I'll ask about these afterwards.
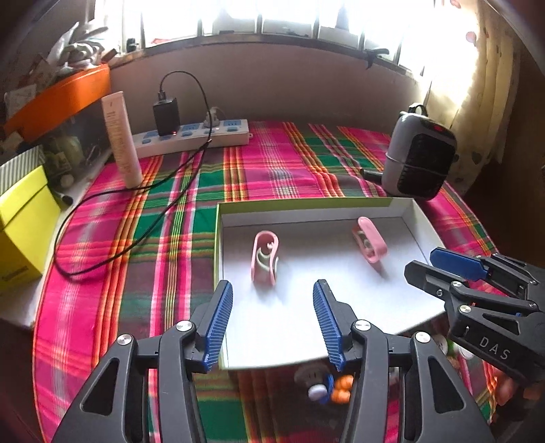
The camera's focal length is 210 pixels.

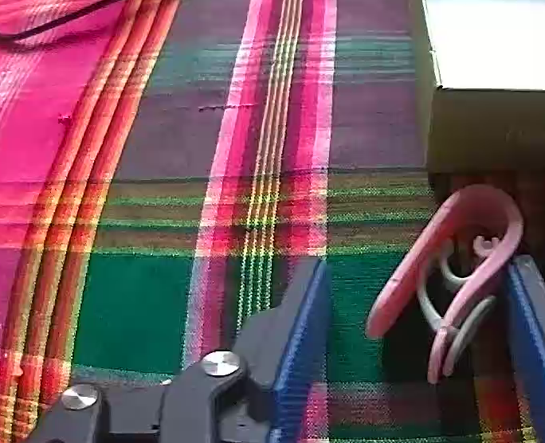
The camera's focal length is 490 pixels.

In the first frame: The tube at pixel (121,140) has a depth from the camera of 208 mm.
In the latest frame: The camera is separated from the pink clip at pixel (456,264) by 123 mm.
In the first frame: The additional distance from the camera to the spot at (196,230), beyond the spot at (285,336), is 64 mm.
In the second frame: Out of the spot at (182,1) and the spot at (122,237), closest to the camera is the spot at (122,237).
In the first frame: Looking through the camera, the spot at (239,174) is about 283 mm away.
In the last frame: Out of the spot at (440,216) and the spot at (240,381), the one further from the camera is the spot at (440,216).
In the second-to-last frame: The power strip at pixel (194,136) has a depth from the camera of 322 mm.
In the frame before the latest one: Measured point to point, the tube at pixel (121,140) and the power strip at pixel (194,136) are 139 mm apart.
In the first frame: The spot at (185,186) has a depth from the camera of 262 mm.
